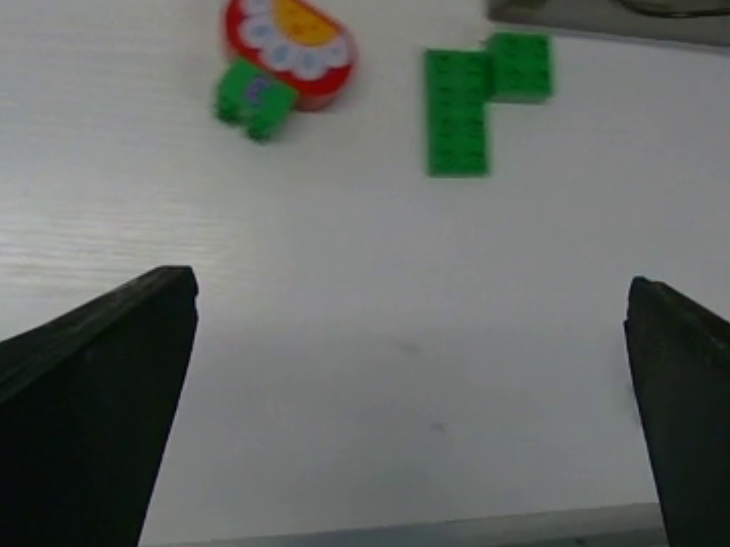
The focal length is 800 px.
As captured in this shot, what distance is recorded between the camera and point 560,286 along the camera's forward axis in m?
0.406

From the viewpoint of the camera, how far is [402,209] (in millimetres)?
392

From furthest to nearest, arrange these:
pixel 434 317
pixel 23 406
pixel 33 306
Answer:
pixel 434 317 > pixel 33 306 > pixel 23 406

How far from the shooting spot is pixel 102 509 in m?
0.118

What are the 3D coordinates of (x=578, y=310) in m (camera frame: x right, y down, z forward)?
(0.111, 0.019, 0.408)

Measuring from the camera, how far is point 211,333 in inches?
14.68

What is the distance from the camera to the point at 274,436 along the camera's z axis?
0.377 metres

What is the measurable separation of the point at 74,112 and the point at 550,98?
0.229 meters

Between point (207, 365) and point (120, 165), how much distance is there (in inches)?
3.89

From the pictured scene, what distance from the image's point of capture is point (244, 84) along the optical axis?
0.349 metres

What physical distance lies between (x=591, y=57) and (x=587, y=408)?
186mm

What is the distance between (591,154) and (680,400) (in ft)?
1.047

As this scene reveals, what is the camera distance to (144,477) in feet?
0.442

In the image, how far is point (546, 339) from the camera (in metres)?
0.403

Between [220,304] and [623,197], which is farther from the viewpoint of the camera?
[623,197]

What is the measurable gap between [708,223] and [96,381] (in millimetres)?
386

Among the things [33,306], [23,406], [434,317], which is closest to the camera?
[23,406]

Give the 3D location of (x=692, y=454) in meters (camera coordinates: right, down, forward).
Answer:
(0.045, 0.025, 0.108)

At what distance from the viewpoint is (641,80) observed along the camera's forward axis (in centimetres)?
42.1

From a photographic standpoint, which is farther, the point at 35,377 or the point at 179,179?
the point at 179,179

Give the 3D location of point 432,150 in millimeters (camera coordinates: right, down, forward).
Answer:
(34, -61, 389)

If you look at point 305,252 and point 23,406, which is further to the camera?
point 305,252

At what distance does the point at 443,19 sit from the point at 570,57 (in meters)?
0.073
